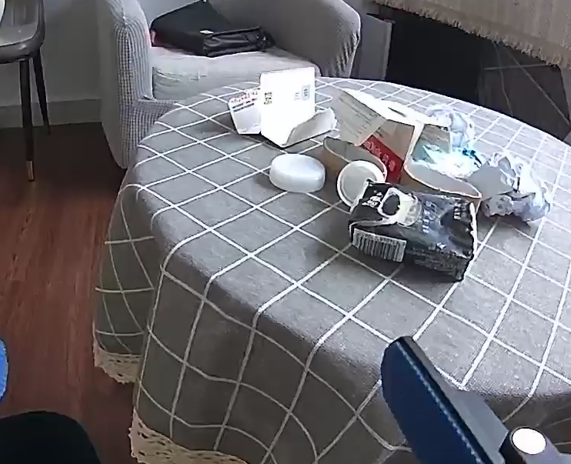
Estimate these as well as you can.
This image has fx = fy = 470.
(1) Tell me the depth offset from the white lid at <296, 174> to the spot at <322, 62>.
Solution: About 0.968 m.
(2) From the camera's point of view, which is nearer: the grey armchair at <305, 15> or the round table at <541, 311>?
Solution: The round table.
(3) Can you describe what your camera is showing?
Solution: A cloth-covered round table holds a black packet, white lids, opened cardboard packaging and crumpled material, with an armchair holding a black bag behind it.
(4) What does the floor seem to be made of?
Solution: Reddish-brown wood or wood-look planks
(5) What is the distance between the camera and the spot at <337, 226>?
Solution: About 0.289 m.
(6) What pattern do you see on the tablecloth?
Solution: It has a grid of white lines on a grey background.
(7) How much distance separates the camera from the black packet at <422, 230>?
Solution: About 0.257 m.
